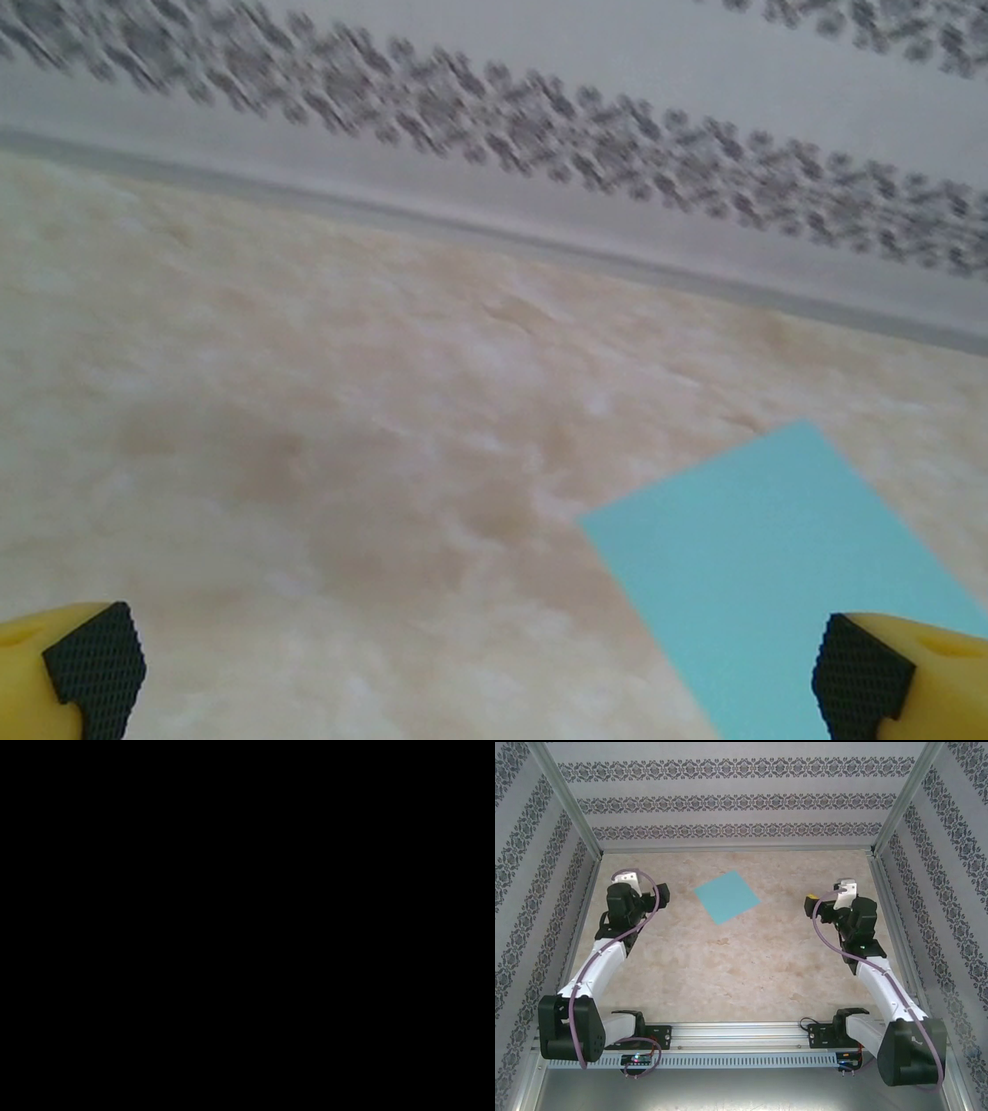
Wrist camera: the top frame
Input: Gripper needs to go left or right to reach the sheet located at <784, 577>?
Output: Right
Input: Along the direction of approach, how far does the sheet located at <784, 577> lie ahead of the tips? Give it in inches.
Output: 8.5 inches
